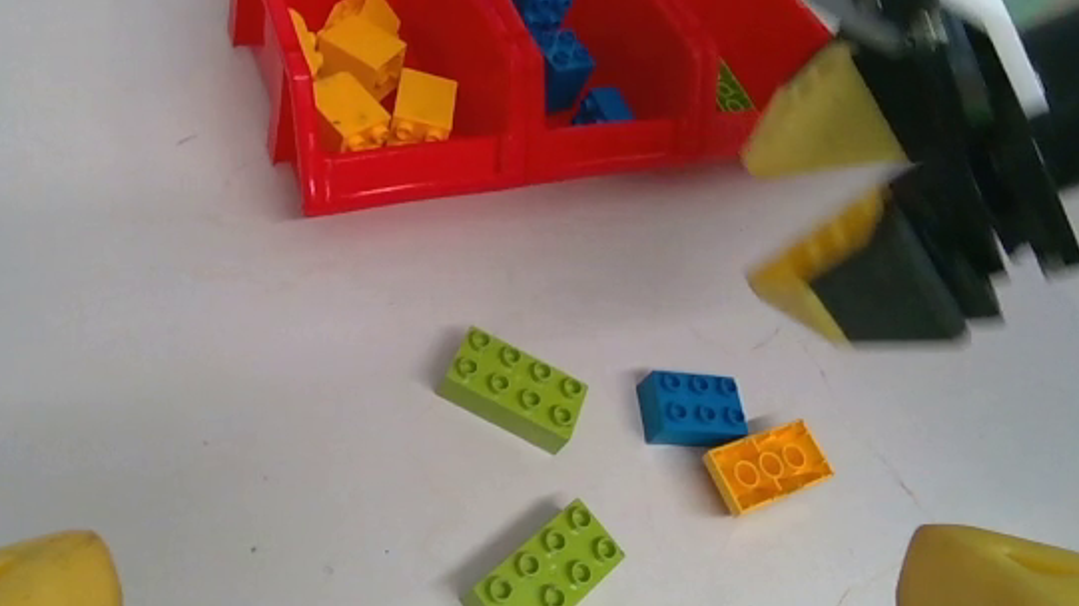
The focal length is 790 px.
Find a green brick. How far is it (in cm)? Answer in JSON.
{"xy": [525, 597], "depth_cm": 30.7}
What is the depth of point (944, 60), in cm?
23.3
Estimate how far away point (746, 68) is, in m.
0.568
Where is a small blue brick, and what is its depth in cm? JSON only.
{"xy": [689, 409], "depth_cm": 37.9}
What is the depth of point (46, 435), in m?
0.305
